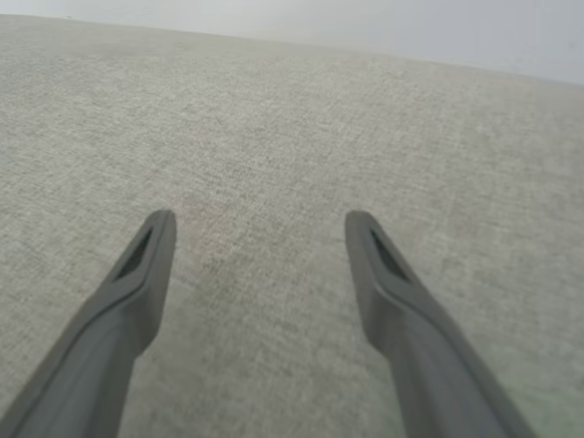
the surface at (212,375) depth estimate - 9.2 cm
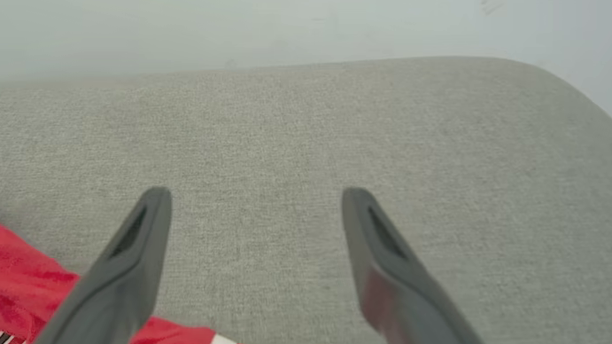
the surface at (64,6) depth estimate - 51.2 cm
